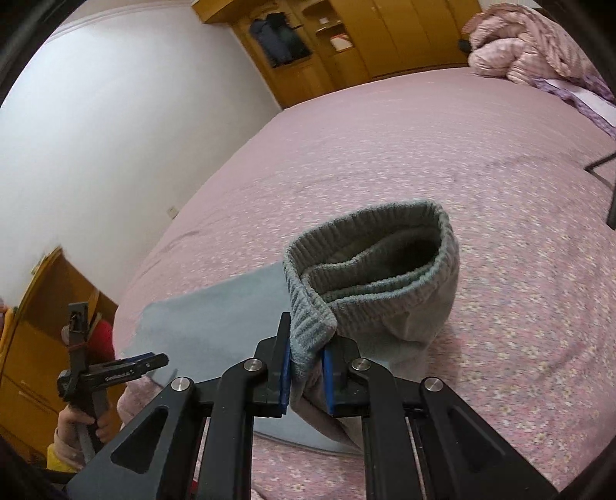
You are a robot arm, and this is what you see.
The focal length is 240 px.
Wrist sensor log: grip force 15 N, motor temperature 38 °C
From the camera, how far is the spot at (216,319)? 292 millimetres.
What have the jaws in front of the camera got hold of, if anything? The ribbed edge of a grey garment
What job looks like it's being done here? Someone seems to be using hand-held grippers to fold or arrange a piece of clothing on a bed.
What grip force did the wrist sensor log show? 15 N
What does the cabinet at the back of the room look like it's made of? It appears to be made of wood, or something with a wood finish.
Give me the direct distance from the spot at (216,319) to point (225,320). 19 millimetres.
